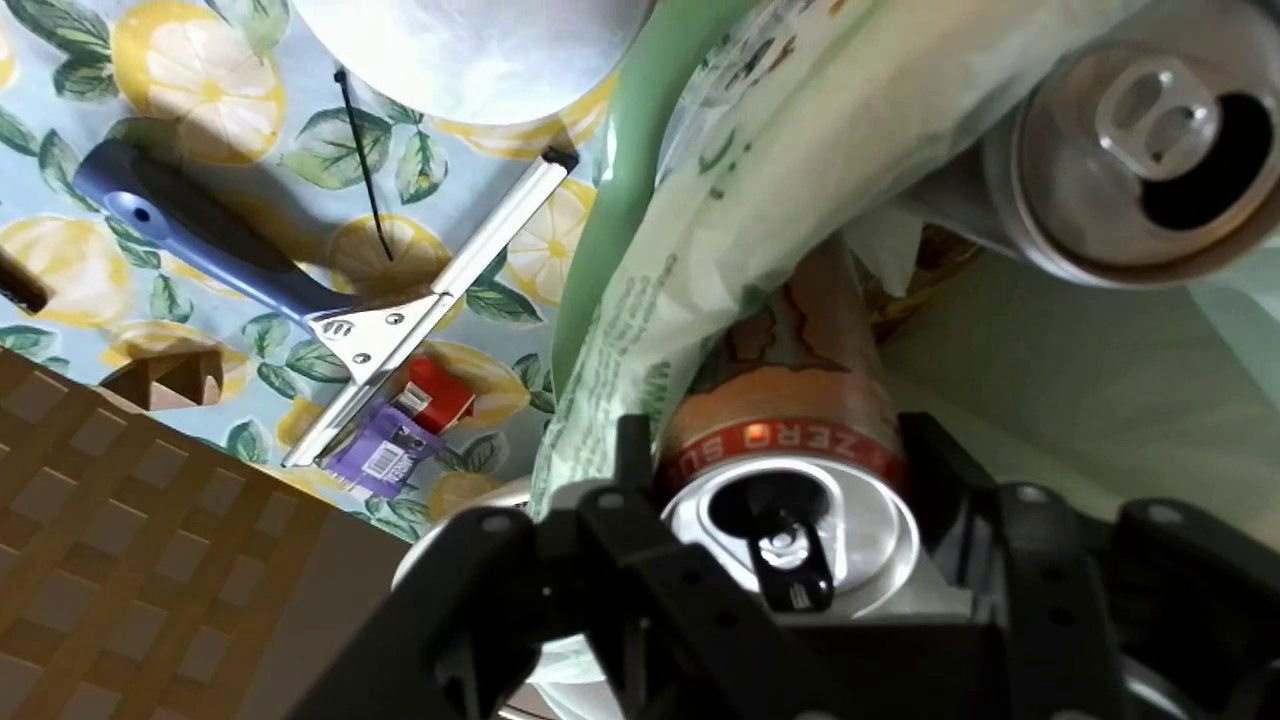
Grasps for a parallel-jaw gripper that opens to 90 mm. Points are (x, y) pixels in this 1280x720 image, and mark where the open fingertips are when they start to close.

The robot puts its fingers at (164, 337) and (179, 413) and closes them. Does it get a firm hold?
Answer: Yes

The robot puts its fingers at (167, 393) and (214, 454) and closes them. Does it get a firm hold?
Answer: No

